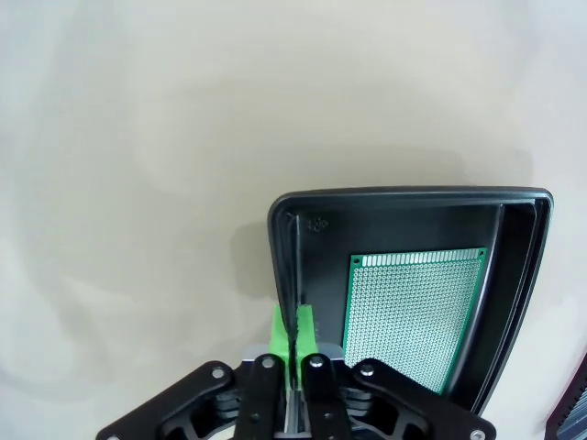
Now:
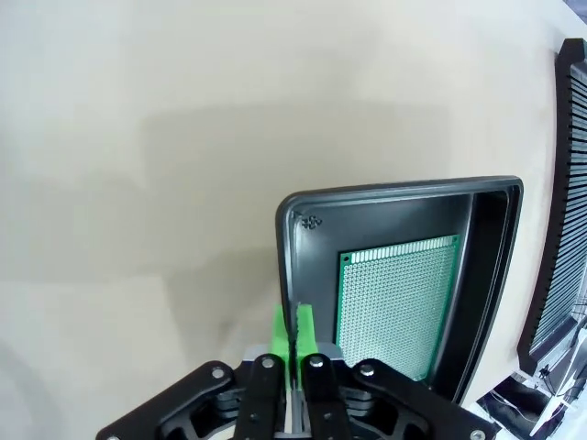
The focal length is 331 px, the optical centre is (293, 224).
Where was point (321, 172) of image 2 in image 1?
[207, 250]
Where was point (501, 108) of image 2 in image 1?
[549, 135]
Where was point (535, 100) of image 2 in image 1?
out of view
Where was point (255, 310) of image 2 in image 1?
[159, 375]
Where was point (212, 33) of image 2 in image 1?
[64, 97]
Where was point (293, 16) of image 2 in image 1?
[150, 50]
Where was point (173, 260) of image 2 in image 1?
[75, 321]
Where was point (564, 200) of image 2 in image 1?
out of view
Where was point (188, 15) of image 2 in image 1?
[43, 81]
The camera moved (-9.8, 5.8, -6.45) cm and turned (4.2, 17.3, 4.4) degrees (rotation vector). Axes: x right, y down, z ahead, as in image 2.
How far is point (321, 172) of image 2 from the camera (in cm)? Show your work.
Same point in image 1: (207, 250)
Lens distortion: small
Corrected for the turn = (207, 250) rotated by (-4.2, -17.3, -4.4) degrees = (90, 292)
Disparity in x = 90 − 321 = -231 px
Pixels from centre = 90 − 293 = -203 px
Depth = (focal length × move right − pixels from centre × move ahead) ÷ disparity = (331 × (-9.8) − (-203) × (-6.45)) ÷ (-231) = (-3243.8 − 1309.35) ÷ (-231) = -4553.15 ÷ (-231) = 19.7 cm
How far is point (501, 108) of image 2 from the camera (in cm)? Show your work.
Same point in image 1: (549, 135)
Lens distortion: too large to triangulate
Depth by eye ≈ 24.9 cm
